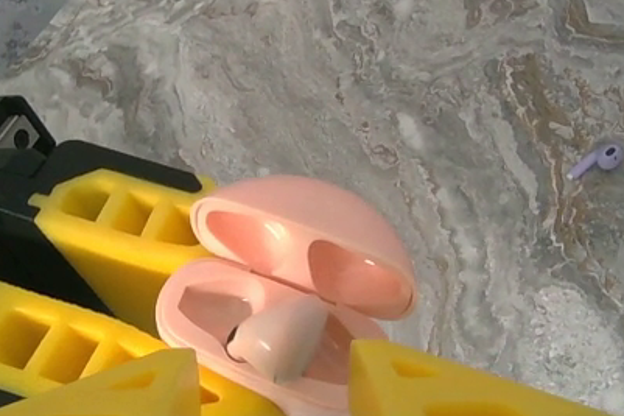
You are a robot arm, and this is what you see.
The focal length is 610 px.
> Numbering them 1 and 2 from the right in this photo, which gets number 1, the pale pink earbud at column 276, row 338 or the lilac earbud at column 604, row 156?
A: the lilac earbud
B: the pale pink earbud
A
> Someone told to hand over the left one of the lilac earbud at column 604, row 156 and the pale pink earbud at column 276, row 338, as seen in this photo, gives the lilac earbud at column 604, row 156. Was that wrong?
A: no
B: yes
B
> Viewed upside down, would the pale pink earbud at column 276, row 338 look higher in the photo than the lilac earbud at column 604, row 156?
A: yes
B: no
A
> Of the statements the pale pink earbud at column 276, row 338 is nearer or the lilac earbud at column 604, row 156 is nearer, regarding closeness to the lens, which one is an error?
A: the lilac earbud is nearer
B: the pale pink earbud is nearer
A
